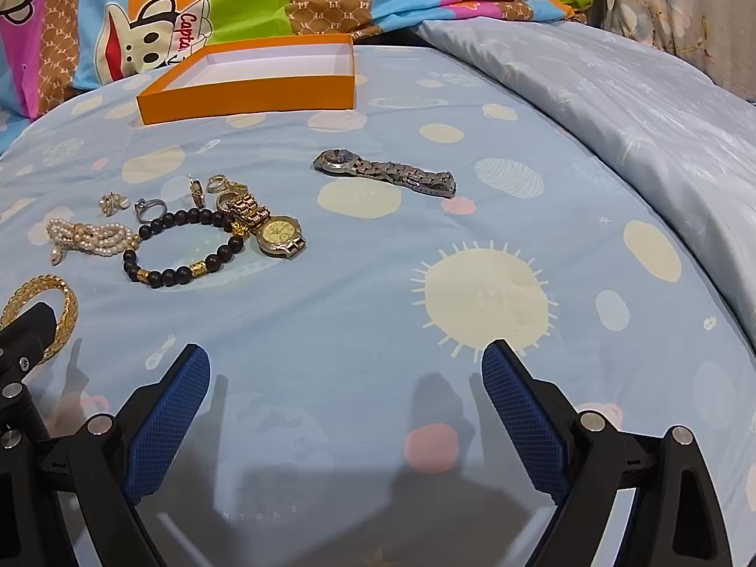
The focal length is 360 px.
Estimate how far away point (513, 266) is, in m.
0.169
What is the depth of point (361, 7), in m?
0.491
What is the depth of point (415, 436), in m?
0.114
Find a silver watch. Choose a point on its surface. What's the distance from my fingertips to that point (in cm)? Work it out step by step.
Where the fingertips would meet: pixel (350, 350), depth ≈ 12.9 cm
Silver watch: pixel (333, 161), depth ≈ 22.7 cm
Ahead = object depth - fingertip depth = 22.7 - 12.9 = 9.8 cm
Right of the fingertips ≈ -1.0 cm
Down from the fingertips ≈ -9.3 cm
Distance = √(ahead² + right² + down²) = √(9.8² + (-1.0)² + (-9.3)²) = 13.5 cm
